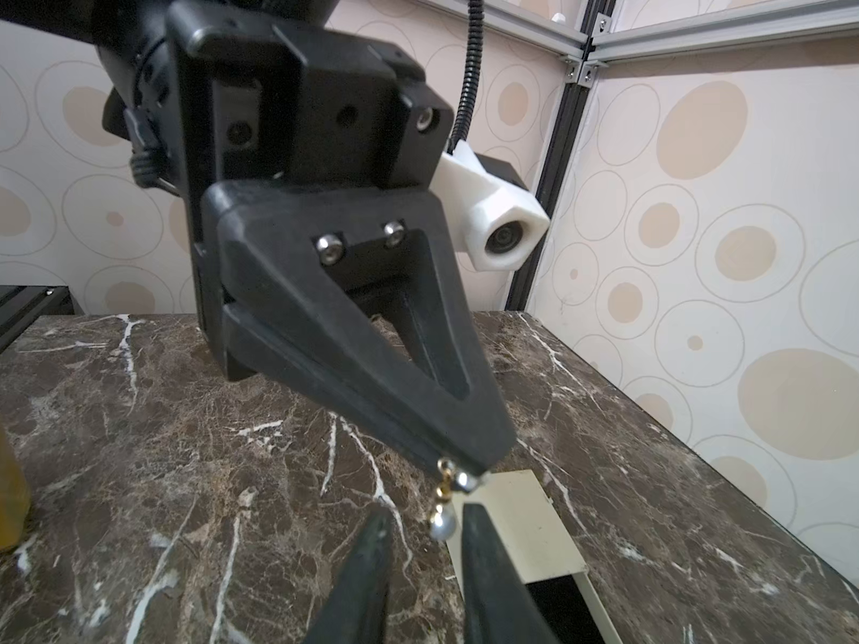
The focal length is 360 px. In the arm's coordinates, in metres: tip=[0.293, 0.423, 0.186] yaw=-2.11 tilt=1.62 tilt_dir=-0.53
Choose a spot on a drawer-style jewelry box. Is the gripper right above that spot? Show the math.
Drawer-style jewelry box: at (519, 518)
Where the gripper would land: (428, 526)
Error right in the picture ≈ 0.095 m
Error up in the picture ≈ 0.121 m
Picture right, in the arm's axes = (cos(yaw), sin(yaw)) = (cos(-2.11), sin(-2.11)) = (-0.513, -0.858)
Picture up, in the arm's axes = (-sin(yaw), cos(yaw)) = (0.858, -0.513)
Move = error right × picture right + error up × picture up = 0.095 × (-0.513, -0.858) + 0.121 × (0.858, -0.513) = (0.055, -0.144) m
New position = tip + move = (0.293, 0.423) + (0.055, -0.144) = (0.348, 0.279) m
Distance to move = √(0.055² + (-0.144)²) = 0.154 m
Lined up (within 0.02 m)? 0.154 ≥ 0.02, so no
